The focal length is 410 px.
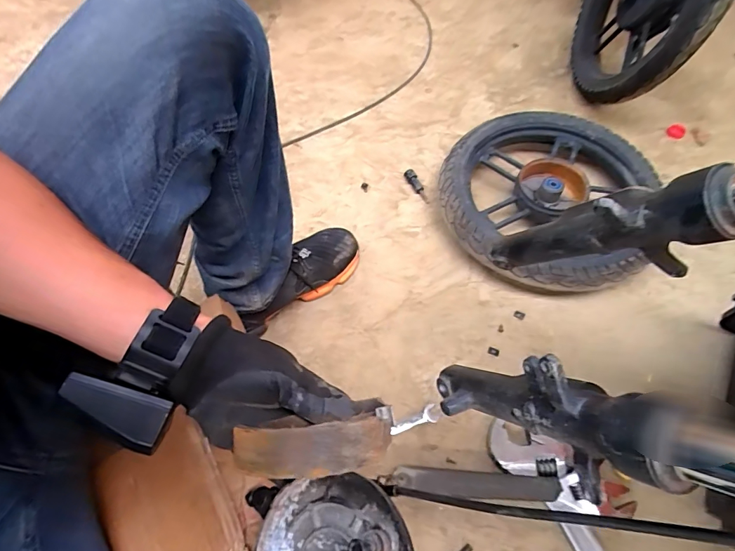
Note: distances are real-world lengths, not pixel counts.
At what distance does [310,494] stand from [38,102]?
0.338m

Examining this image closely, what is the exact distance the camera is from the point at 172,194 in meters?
0.328

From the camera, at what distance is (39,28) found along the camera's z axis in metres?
1.240

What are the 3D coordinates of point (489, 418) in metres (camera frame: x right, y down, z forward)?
(0.173, 0.202, 0.577)

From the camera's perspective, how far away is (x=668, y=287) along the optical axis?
2.187ft

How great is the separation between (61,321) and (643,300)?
761 millimetres

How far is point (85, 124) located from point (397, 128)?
0.706 meters

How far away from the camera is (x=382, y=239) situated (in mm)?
757

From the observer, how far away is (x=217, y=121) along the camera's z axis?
318mm

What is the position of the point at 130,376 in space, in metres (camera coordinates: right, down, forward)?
(-0.162, 0.069, 0.282)

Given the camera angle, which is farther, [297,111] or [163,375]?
[297,111]

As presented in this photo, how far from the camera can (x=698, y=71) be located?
3.086 ft

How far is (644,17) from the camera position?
2.568ft

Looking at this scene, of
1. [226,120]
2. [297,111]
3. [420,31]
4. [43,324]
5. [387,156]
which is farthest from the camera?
[420,31]

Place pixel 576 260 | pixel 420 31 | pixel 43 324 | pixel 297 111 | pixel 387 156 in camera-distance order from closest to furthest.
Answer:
pixel 43 324
pixel 576 260
pixel 387 156
pixel 297 111
pixel 420 31

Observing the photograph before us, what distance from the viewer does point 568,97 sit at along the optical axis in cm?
94.4

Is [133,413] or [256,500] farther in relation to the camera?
[256,500]

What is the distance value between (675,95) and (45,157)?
1.165 metres

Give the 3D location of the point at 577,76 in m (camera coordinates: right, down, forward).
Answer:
(0.486, -0.460, 0.938)

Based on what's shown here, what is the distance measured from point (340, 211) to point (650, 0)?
726 millimetres

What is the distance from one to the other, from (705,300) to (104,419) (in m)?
0.811

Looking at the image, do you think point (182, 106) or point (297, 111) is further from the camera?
point (297, 111)

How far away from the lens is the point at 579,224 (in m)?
0.313
